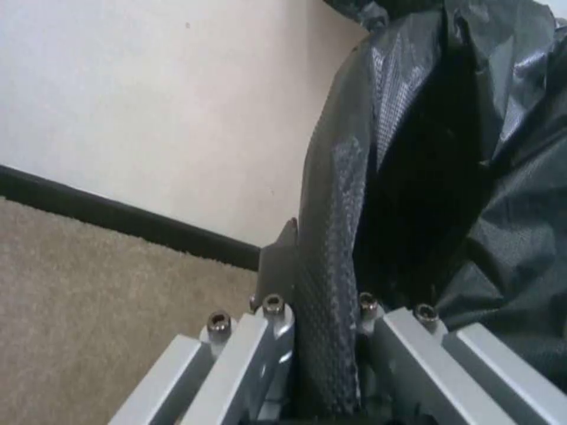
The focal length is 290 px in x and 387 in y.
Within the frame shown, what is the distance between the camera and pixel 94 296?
47.4cm

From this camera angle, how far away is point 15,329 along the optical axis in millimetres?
407

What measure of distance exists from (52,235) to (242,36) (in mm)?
416

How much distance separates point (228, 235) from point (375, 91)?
0.494 metres

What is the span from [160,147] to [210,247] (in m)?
0.186

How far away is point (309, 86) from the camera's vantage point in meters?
0.449

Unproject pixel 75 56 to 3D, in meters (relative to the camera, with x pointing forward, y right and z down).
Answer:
(0.400, -0.291, -0.168)

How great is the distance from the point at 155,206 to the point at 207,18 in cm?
28.0

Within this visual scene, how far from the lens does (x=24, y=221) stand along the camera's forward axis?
0.488m

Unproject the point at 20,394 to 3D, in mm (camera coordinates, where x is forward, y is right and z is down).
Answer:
(375, -345, 176)

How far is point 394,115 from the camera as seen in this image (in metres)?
0.143

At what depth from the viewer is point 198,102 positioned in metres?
0.448

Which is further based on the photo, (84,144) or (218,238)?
(218,238)

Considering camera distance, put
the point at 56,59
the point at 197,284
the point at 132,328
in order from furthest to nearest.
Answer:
the point at 197,284, the point at 132,328, the point at 56,59

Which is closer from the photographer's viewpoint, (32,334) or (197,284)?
(32,334)

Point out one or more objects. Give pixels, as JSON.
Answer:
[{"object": "black film", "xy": [331, 284]}]

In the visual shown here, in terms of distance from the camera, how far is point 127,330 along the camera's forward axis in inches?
18.48

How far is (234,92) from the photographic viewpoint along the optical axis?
1.460 ft
